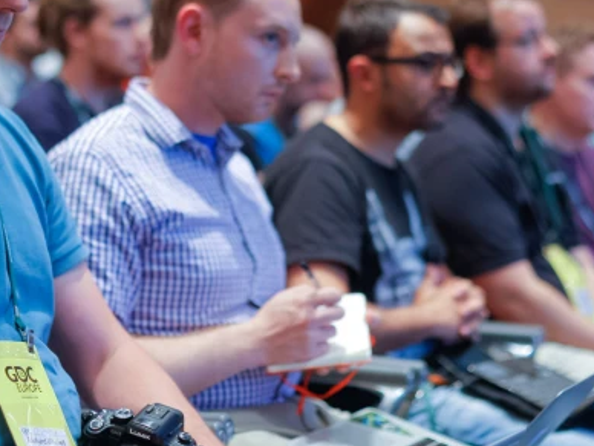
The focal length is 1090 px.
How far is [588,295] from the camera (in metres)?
3.32

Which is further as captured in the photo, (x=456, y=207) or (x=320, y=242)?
(x=456, y=207)

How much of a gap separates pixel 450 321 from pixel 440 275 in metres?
0.26

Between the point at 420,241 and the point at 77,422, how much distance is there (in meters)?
1.34

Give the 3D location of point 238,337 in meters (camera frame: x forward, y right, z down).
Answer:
(1.90, -0.10, 0.20)

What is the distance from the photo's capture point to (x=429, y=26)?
2893 millimetres

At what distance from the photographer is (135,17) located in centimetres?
421

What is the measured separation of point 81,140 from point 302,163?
24.6 inches

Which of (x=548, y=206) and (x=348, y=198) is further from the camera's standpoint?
(x=548, y=206)

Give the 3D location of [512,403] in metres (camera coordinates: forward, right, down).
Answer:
(2.40, 0.47, 0.39)

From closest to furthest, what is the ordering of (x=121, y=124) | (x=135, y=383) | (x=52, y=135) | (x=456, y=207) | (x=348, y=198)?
(x=135, y=383) → (x=121, y=124) → (x=348, y=198) → (x=456, y=207) → (x=52, y=135)

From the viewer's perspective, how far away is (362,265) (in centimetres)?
252

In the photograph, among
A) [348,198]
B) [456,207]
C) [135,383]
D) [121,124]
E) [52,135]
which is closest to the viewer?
[135,383]

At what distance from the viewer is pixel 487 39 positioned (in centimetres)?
336

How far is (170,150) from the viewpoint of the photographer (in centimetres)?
212

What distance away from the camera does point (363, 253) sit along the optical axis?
2.52m

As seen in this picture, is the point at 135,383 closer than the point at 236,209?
Yes

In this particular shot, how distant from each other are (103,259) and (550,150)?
2.34 m

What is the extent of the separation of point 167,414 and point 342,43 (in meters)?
1.69

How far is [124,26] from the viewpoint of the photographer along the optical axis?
4151 millimetres

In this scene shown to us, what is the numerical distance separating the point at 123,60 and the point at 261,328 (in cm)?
245

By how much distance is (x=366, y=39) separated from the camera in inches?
113

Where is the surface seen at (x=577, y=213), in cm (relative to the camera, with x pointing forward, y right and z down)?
(380, 97, -3)
